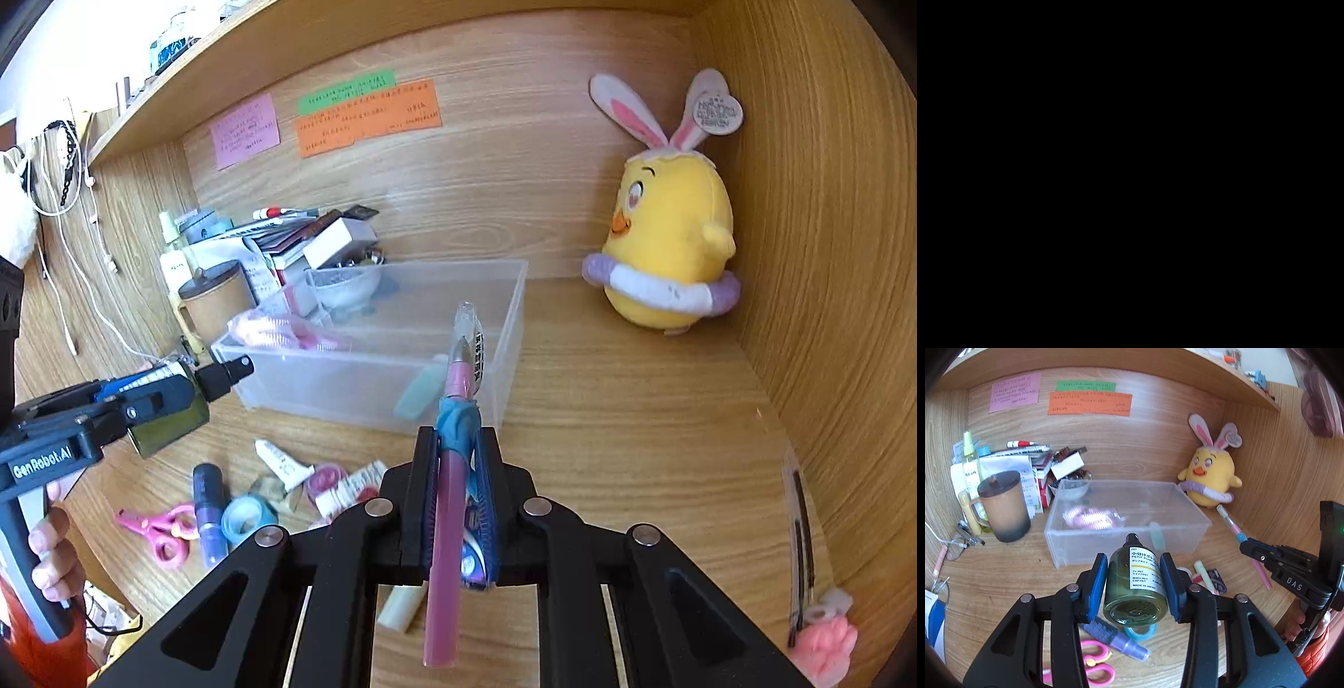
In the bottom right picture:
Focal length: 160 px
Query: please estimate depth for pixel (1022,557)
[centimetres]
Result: 22.3 centimetres
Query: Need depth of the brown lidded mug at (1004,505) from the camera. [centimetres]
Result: 19.7 centimetres
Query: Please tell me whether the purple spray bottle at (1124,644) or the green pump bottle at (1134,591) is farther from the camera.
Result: the purple spray bottle
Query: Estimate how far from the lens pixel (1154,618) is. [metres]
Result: 0.088 metres
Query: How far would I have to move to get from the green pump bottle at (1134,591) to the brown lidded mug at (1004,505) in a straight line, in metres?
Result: 0.249 metres
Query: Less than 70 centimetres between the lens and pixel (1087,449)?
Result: yep
